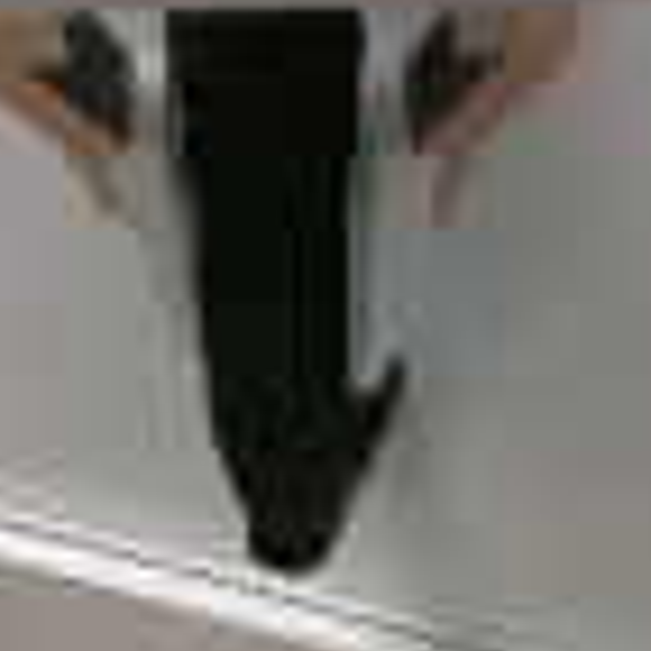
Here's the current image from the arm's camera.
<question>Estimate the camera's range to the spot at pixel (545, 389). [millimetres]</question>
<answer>339 millimetres.</answer>
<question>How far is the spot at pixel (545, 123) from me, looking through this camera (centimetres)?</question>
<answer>28 centimetres.</answer>
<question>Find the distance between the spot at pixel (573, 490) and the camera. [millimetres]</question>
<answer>365 millimetres.</answer>
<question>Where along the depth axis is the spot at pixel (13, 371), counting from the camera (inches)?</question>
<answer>15 inches.</answer>
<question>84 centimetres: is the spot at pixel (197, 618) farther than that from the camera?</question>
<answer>No.</answer>
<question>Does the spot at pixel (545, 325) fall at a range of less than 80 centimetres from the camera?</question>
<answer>Yes.</answer>
